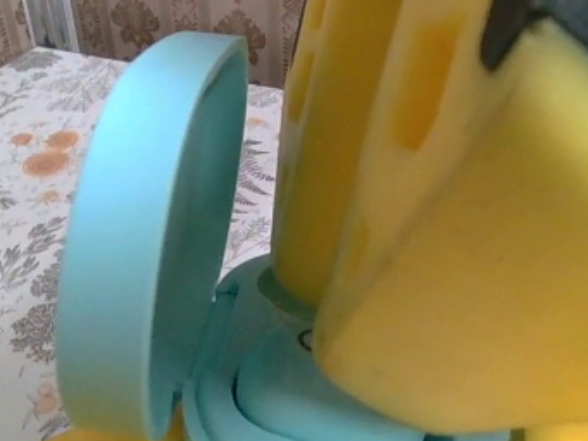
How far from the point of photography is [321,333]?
6.3cm

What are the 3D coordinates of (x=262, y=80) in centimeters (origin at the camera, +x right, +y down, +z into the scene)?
(-3.7, -17.2, 81.7)

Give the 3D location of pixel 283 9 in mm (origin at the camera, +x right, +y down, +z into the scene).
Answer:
(-11, -240, 751)

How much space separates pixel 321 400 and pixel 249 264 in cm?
3.8

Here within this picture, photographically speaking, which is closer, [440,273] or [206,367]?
[440,273]

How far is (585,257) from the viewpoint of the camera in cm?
3.9

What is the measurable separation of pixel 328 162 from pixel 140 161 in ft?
0.112

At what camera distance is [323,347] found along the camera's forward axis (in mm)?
62

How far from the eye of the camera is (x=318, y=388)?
69 millimetres

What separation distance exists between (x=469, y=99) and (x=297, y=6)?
0.738 meters

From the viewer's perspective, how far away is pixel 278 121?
68.2 cm

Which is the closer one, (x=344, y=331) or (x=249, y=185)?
(x=344, y=331)

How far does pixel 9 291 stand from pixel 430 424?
1.572 feet

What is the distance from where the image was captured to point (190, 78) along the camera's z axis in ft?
0.201

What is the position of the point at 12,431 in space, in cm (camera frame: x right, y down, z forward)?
(-16.0, 12.0, 40.2)

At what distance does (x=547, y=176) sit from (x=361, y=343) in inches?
1.01

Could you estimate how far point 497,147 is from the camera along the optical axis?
36 millimetres

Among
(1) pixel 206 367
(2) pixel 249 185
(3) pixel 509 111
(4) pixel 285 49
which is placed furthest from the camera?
(4) pixel 285 49

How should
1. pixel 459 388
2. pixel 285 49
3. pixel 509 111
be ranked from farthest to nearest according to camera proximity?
1. pixel 285 49
2. pixel 459 388
3. pixel 509 111

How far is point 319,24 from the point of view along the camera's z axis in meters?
0.092

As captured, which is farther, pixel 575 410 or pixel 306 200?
pixel 306 200

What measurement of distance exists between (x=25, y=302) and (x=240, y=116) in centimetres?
42.9

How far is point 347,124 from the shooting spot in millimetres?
84
